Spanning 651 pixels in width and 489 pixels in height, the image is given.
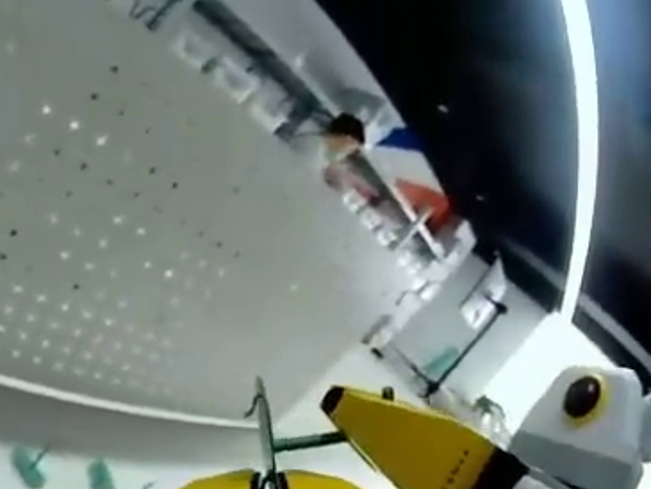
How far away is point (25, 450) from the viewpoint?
9.32 inches

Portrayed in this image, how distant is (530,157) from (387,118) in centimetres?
135.8

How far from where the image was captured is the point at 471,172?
3961mm

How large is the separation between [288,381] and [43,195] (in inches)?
17.99

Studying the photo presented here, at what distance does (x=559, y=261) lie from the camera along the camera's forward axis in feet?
13.576

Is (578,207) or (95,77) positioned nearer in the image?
(95,77)

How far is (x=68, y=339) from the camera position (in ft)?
1.013

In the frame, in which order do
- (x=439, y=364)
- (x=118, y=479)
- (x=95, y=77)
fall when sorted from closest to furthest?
(x=95, y=77), (x=118, y=479), (x=439, y=364)

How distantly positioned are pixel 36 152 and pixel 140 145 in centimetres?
8.5

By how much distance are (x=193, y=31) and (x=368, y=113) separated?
4.744 feet

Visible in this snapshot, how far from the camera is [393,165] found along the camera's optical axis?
4.060 metres

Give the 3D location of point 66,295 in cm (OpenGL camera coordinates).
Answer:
(-23.6, -4.2, -28.9)

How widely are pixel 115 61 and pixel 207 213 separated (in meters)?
0.164

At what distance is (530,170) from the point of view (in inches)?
125.02

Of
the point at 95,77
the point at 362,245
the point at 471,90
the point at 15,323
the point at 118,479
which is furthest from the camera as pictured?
the point at 471,90

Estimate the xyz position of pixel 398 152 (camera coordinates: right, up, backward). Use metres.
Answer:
(0.813, 1.006, -4.029)

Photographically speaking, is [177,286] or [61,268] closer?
[61,268]

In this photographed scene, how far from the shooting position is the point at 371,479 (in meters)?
0.733

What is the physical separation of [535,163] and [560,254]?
1.549 meters

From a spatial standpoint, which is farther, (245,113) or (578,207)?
(578,207)

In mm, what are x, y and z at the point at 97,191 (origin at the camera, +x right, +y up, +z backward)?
(-181, 48, -266)

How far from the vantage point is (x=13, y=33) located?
16.4 centimetres

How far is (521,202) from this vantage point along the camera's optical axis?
12.393 feet
